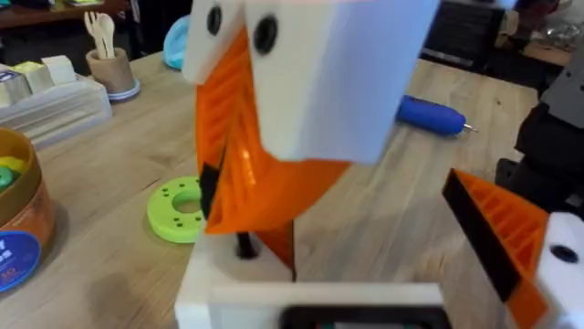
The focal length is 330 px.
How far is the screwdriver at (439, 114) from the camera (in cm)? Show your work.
Actual span ~ 4.6 cm
Edge pixels: (434, 132), (443, 105)
Apparent span = sqrt((443 - 434)**2 + (132 - 105)**2) = 28 px
Depth = focal length * actual span / apparent span = 330 * 4.6 / 28 = 54.2 cm
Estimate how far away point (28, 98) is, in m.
0.435
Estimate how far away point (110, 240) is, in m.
0.336
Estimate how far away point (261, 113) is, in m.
0.098
